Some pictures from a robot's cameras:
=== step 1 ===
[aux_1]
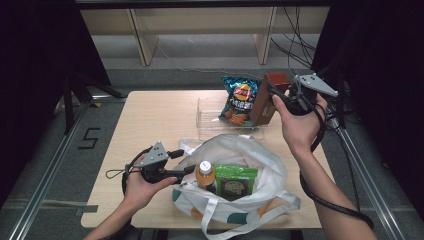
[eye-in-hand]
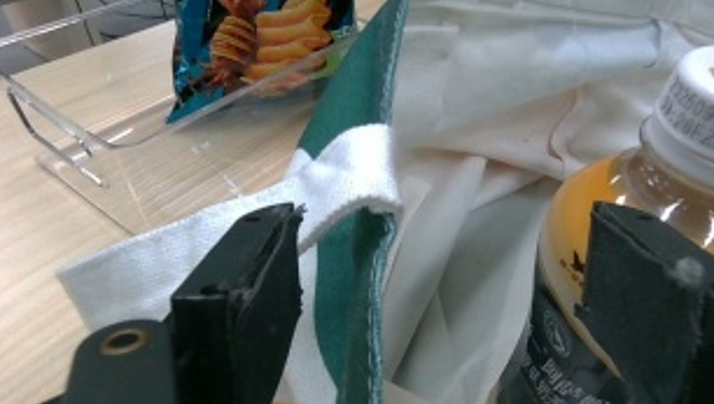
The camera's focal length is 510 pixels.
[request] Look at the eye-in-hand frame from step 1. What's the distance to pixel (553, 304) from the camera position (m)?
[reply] 0.126 m
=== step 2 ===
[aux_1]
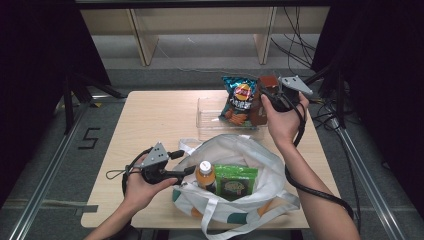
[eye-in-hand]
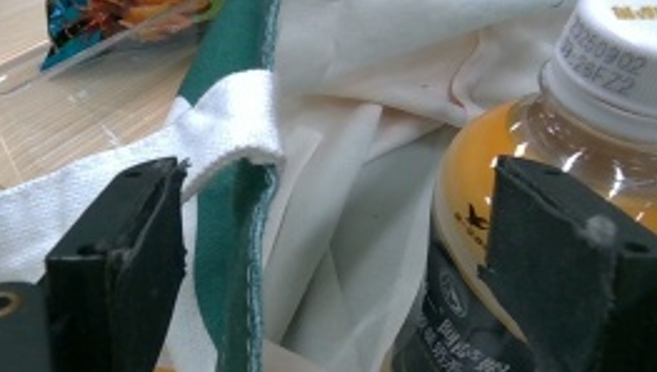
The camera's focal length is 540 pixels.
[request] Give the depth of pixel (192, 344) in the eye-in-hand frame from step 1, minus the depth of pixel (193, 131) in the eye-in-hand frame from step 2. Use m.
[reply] -0.036 m
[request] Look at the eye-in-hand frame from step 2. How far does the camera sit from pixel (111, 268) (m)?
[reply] 0.065 m
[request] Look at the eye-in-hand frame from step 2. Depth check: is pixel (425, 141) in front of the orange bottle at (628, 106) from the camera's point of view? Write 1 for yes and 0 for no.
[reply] 0
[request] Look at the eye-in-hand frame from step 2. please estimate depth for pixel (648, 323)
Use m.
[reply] 0.070 m
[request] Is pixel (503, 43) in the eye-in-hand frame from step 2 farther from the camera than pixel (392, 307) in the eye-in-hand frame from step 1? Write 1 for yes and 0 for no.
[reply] 1
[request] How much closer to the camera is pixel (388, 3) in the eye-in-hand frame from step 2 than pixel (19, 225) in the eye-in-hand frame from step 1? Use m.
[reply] 0.058 m
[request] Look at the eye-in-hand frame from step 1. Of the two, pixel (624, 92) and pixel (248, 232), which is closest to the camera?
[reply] pixel (248, 232)
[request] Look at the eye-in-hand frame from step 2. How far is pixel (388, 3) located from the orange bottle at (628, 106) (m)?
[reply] 0.173 m
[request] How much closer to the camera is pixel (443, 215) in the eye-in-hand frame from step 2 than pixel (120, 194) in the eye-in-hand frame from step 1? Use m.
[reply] 0.131 m
